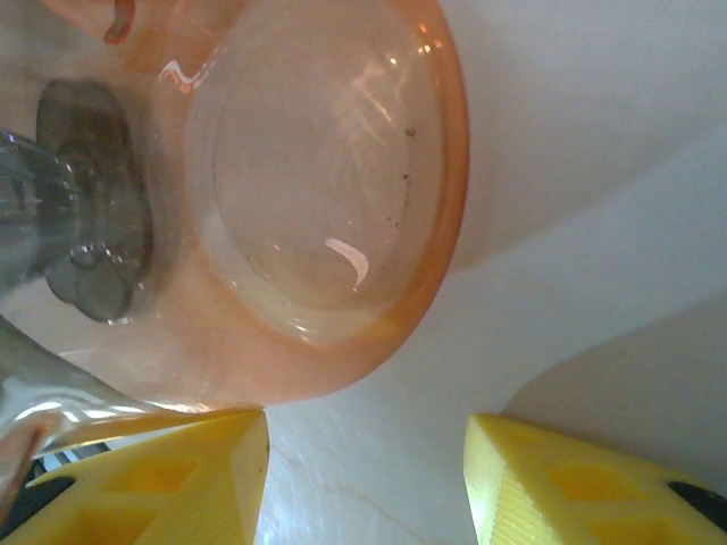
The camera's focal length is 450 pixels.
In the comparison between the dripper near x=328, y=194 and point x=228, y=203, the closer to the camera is the dripper near x=328, y=194.
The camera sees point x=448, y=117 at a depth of 8.6 centimetres.
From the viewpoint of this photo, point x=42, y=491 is 6.1 centimetres away.
